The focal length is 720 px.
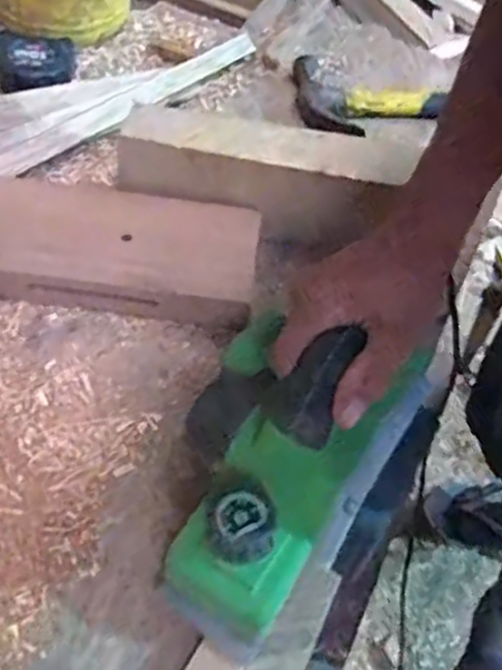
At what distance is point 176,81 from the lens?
772 millimetres

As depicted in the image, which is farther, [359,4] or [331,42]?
[359,4]

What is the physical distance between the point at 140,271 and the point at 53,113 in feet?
0.786

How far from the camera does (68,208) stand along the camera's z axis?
0.628 metres

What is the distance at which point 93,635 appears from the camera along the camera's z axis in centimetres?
49.5

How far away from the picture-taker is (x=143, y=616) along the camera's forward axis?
50.2 centimetres

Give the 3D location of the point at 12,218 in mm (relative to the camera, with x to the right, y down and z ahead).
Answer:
(-201, -99, 615)

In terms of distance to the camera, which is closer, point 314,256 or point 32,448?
point 32,448

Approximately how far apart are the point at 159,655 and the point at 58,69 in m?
0.600

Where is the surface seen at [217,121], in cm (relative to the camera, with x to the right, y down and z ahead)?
(-3.0, -19.1, 63.2)

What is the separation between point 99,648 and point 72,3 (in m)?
0.641

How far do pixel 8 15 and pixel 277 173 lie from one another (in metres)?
0.391

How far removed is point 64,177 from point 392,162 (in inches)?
13.05

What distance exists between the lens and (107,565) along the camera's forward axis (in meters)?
0.520

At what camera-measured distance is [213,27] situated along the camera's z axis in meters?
0.889

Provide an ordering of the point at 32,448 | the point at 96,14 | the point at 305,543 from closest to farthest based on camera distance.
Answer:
the point at 305,543, the point at 32,448, the point at 96,14

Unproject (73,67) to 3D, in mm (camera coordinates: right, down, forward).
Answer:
(-201, -303, 808)

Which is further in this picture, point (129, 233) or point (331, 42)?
point (331, 42)

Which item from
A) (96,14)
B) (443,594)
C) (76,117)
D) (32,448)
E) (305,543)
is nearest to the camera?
(305,543)

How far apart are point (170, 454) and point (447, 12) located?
51.42 inches

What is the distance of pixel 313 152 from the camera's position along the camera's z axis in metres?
0.613

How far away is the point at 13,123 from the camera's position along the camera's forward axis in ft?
2.363

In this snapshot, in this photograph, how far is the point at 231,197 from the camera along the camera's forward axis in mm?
647
